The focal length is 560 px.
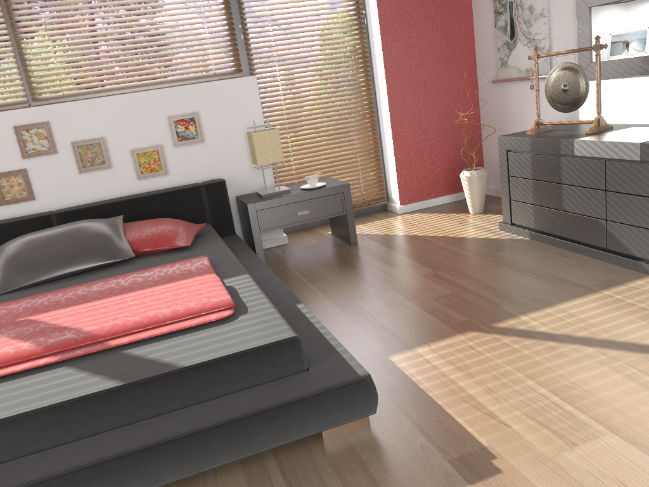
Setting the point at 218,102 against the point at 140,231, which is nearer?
the point at 140,231

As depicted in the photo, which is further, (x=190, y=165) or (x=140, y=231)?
(x=190, y=165)

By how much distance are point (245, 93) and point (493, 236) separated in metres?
1.90

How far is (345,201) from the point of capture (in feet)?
12.3

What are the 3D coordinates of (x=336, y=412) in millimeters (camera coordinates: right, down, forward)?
(38, 513, 1707)

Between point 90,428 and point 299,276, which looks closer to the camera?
point 90,428

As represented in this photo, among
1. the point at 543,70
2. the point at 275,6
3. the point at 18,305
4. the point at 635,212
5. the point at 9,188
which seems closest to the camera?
the point at 18,305

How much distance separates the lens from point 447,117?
176 inches

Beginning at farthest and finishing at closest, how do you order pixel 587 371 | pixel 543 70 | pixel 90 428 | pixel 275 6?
pixel 275 6
pixel 543 70
pixel 587 371
pixel 90 428

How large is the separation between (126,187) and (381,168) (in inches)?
78.3

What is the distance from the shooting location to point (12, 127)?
342 centimetres

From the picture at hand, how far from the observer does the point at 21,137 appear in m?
3.43

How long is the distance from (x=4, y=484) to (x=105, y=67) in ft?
9.80

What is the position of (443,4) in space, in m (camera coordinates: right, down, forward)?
(0.91, -1.82, 4.26)

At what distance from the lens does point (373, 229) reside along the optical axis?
4.14 metres

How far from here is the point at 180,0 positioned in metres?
3.84

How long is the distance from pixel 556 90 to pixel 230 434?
266 centimetres

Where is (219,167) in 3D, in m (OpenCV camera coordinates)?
(-0.72, -0.52, 3.87)

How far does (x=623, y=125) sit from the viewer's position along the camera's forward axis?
10.3ft

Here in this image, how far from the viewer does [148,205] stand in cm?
359

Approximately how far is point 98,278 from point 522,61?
310cm

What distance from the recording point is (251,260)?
3.15 m

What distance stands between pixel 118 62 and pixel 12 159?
96 cm
